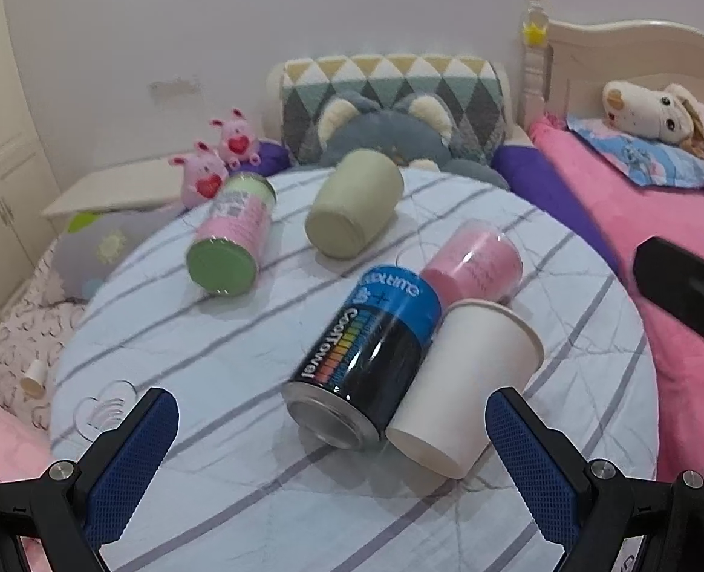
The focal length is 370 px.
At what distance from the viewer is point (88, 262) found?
92.1 centimetres

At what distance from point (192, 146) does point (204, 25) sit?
19.29 inches

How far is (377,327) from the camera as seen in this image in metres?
0.21

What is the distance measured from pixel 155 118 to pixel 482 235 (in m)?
1.43

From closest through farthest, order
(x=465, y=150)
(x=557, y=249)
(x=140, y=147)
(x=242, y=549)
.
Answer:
(x=242, y=549) < (x=557, y=249) < (x=465, y=150) < (x=140, y=147)

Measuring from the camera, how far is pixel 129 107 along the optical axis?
1182 mm

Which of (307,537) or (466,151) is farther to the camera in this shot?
(466,151)

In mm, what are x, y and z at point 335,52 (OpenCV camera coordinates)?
(-43, -738, 1019)

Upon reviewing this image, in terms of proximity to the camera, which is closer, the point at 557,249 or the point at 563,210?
the point at 557,249

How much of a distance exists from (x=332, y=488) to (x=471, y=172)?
794 mm

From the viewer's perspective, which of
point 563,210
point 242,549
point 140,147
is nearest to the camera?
point 242,549

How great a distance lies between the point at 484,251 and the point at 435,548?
196mm

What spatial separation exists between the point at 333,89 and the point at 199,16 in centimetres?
58.0

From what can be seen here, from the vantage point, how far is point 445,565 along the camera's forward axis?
0.490 ft

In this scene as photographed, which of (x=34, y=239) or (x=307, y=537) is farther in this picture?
(x=34, y=239)

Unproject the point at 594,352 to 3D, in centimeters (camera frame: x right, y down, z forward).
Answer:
(18.7, 5.1, 24.0)

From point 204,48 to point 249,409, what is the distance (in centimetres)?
127.4

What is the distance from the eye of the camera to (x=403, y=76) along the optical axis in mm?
925

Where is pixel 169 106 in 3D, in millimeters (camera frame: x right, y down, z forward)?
(-685, -688, 1181)

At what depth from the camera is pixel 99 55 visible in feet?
3.33

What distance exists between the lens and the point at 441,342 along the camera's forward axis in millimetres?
202

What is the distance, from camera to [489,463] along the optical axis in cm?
19.1

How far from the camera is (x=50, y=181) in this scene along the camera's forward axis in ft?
4.58
